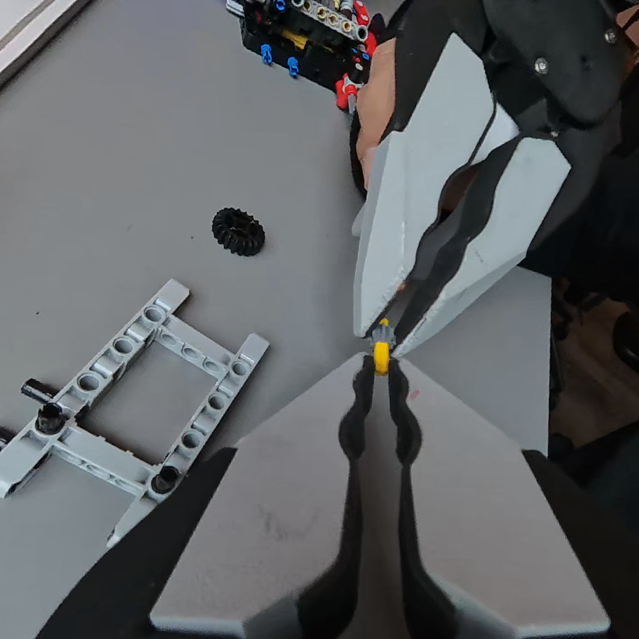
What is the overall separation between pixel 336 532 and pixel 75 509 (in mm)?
89

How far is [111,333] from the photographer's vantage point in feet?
0.541

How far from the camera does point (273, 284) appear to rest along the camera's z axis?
0.211 meters

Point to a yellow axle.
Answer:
[380, 359]

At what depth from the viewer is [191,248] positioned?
0.202m

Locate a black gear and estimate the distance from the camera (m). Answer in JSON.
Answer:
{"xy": [237, 230], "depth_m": 0.209}

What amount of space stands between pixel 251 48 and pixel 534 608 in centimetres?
31.9

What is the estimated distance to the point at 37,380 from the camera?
0.146 meters

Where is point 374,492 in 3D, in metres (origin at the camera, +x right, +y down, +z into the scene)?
(0.022, 0.068, 0.171)

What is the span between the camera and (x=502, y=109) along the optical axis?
192 mm

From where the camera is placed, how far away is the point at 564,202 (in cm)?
17.9

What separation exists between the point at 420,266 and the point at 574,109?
7.9cm

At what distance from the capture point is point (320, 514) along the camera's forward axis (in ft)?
0.250

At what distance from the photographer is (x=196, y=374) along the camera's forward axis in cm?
16.9

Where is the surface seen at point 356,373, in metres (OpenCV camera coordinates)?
(0.010, 0.015, 0.119)

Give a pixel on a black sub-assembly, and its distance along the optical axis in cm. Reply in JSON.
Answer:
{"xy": [308, 20], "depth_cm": 31.5}
